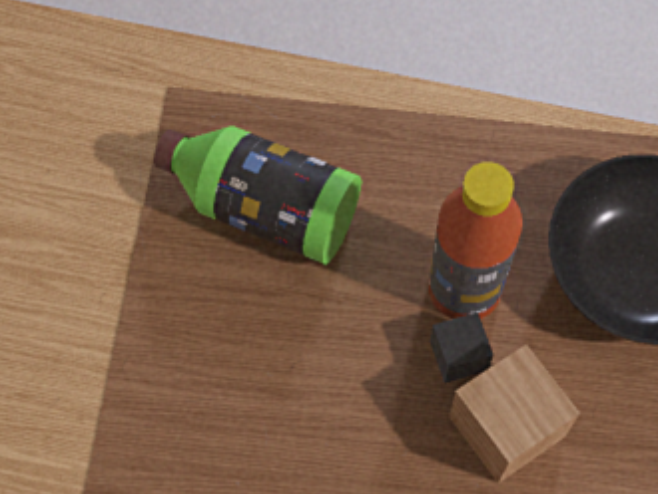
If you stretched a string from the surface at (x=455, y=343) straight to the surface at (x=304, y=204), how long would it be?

Around 14.2 centimetres.

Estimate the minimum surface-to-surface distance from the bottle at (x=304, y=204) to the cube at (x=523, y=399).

Around 13.8 centimetres.

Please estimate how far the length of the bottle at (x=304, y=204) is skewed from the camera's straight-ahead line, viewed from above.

Around 63°.

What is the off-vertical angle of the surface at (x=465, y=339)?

Around 90°.

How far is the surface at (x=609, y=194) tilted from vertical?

Around 43°.

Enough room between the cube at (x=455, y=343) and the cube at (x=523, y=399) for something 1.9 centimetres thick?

No.

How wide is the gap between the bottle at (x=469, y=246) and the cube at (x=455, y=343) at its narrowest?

Around 0.6 centimetres.

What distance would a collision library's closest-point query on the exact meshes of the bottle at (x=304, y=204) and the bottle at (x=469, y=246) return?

Around 7.0 centimetres.

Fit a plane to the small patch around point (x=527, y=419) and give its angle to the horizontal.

Around 0°.

